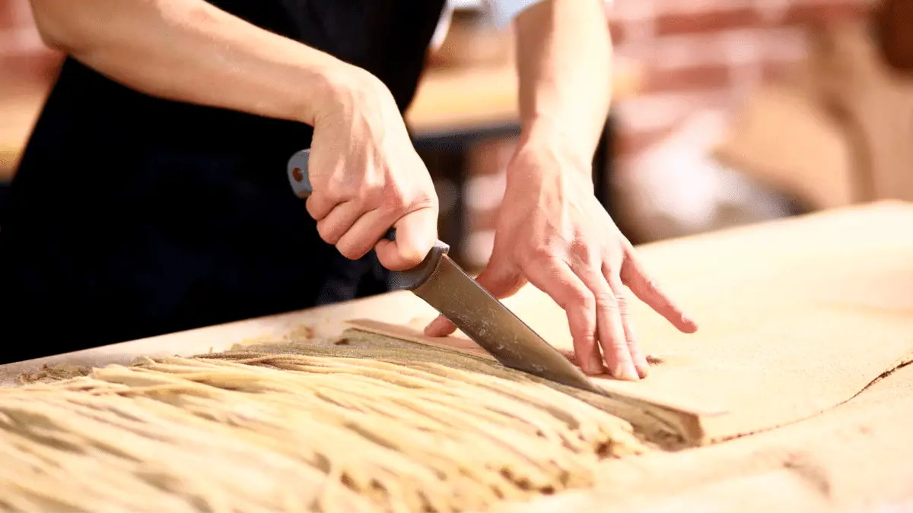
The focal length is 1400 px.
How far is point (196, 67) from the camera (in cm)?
103.2
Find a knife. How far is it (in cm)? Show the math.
Position in the image: (469, 305)
Edges: (287, 165), (606, 393)
Size in the image = √((606 - 287)² + (393 - 165)²) = 392 px
Real size ≈ 26.9 cm
Distance = focal length × real size / size in the image = 1400 × 26.9 / 392 = 96.1 cm
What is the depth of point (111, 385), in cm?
92.1
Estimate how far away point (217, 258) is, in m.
1.184
